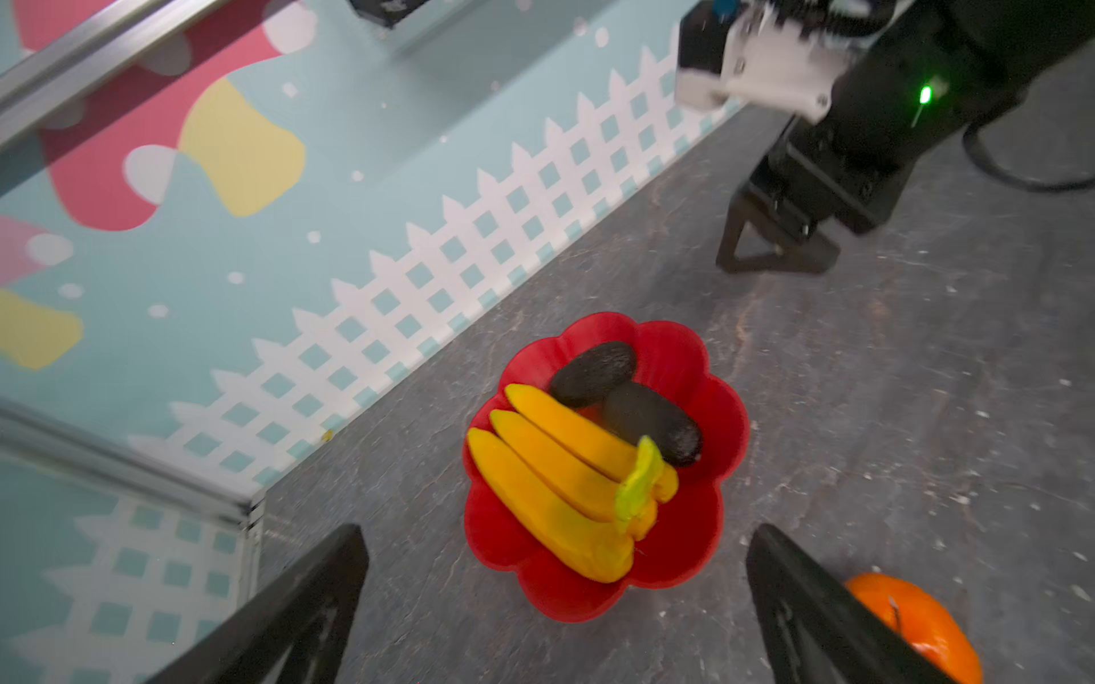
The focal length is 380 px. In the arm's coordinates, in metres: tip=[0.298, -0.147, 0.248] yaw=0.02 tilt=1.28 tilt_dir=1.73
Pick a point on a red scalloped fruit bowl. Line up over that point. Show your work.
Red scalloped fruit bowl: pixel (674, 552)
Spot straight below the gripper: (701, 666)
Gap right in the image: about 0.004 m
Gap up in the image: about 0.053 m
Image right, in the arm's axes = (cos(yaw), sin(yaw)) = (cos(0.02), sin(0.02)) = (1.000, 0.020)
Image up, in the arm's axes = (-sin(yaw), cos(yaw)) = (-0.020, 1.000)
Move = gap right * image right + gap up * image up = 0.004 * (1.000, 0.020) + 0.053 * (-0.020, 1.000) = (0.003, 0.053) m
Goal = tip + move = (0.298, -0.147) + (0.003, 0.053) = (0.301, -0.094) m
Distance to move = sqrt(0.003^2 + 0.053^2) = 0.053 m
Lined up before the move (within 0.02 m)? 0.053 >= 0.02, so no
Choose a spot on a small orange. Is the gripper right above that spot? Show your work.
Small orange: pixel (891, 597)
Spot straight below the gripper: (701, 666)
Gap right in the image: about 0.112 m
Gap up in the image: about 0.019 m
Image right, in the arm's axes = (cos(yaw), sin(yaw)) = (cos(0.02), sin(0.02)) = (1.000, 0.020)
Image up, in the arm's axes = (-sin(yaw), cos(yaw)) = (-0.020, 1.000)
Move = gap right * image right + gap up * image up = 0.112 * (1.000, 0.020) + 0.019 * (-0.020, 1.000) = (0.112, 0.021) m
Goal = tip + move = (0.298, -0.147) + (0.112, 0.021) = (0.410, -0.126) m
Distance to move = sqrt(0.112^2 + 0.021^2) = 0.114 m
Lined up (within 0.02 m)? 0.114 >= 0.02, so no
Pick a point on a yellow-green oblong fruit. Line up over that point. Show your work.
Yellow-green oblong fruit: pixel (595, 549)
Spot straight below the gripper: (701, 666)
Gap right in the image: about -0.046 m
Gap up in the image: about 0.056 m
Image right, in the arm's axes = (cos(yaw), sin(yaw)) = (cos(0.02), sin(0.02)) = (1.000, 0.020)
Image up, in the arm's axes = (-sin(yaw), cos(yaw)) = (-0.020, 1.000)
Move = gap right * image right + gap up * image up = -0.046 * (1.000, 0.020) + 0.056 * (-0.020, 1.000) = (-0.047, 0.055) m
Goal = tip + move = (0.298, -0.147) + (-0.047, 0.055) = (0.251, -0.092) m
Distance to move = sqrt((-0.047)^2 + 0.055^2) = 0.072 m
Lined up before the move (within 0.02 m)? 0.072 >= 0.02, so no
